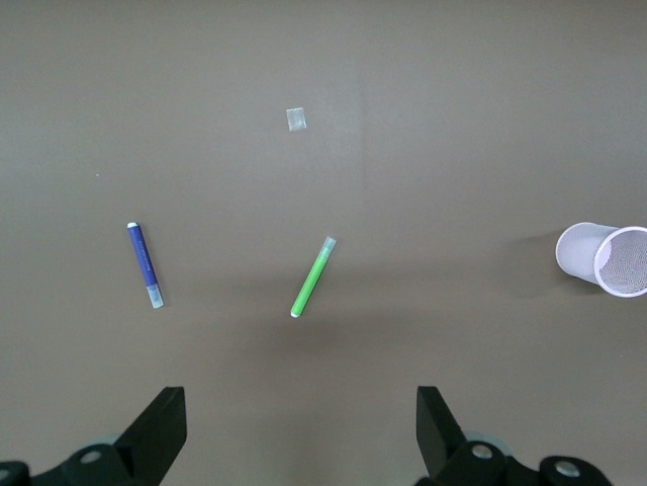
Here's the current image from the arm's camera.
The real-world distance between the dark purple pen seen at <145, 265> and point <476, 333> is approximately 512 millimetres.
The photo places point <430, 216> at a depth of 569 millimetres.
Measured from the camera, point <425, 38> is 526 millimetres away.
